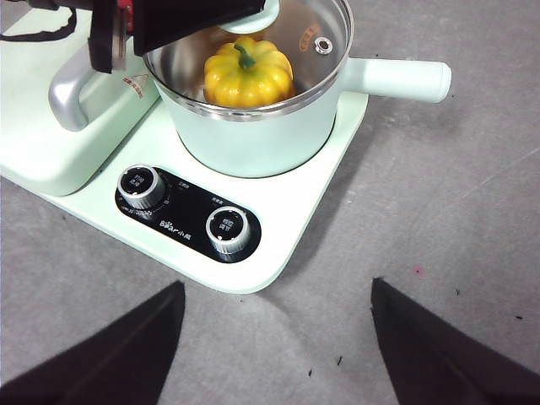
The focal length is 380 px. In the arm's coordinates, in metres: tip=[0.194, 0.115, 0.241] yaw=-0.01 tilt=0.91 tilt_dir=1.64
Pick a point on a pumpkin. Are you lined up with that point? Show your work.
Pumpkin: pixel (247, 74)
Where the gripper would land, going straight down: (298, 376)
Error right in the image ≈ -0.036 m
Error up in the image ≈ 0.219 m
Image right, in the arm's axes = (cos(yaw), sin(yaw)) = (cos(-0.01), sin(-0.01)) = (1.000, -0.010)
Image up, in the arm's axes = (-sin(yaw), cos(yaw)) = (0.010, 1.000)
Move = error right × image right + error up × image up = -0.036 × (1.000, -0.010) + 0.219 × (0.010, 1.000) = (-0.034, 0.219) m
Goal = tip + move = (0.194, 0.115) + (-0.034, 0.219) = (0.160, 0.334) m
Distance to move = √((-0.034)² + 0.219²) = 0.222 m
Lined up (within 0.02 m)? 0.222 ≥ 0.02, so no
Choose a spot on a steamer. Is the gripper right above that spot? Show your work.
Steamer: pixel (253, 134)
Where the gripper would land, going straight down: (298, 376)
Error right in the image ≈ -0.026 m
Error up in the image ≈ 0.147 m
Image right, in the arm's axes = (cos(yaw), sin(yaw)) = (cos(-0.01), sin(-0.01)) = (1.000, -0.010)
Image up, in the arm's axes = (-sin(yaw), cos(yaw)) = (0.010, 1.000)
Move = error right × image right + error up × image up = -0.026 × (1.000, -0.010) + 0.147 × (0.010, 1.000) = (-0.025, 0.147) m
Goal = tip + move = (0.194, 0.115) + (-0.025, 0.147) = (0.169, 0.262) m
Distance to move = √((-0.025)² + 0.147²) = 0.149 m
Lined up (within 0.02 m)? 0.149 ≥ 0.02, so no
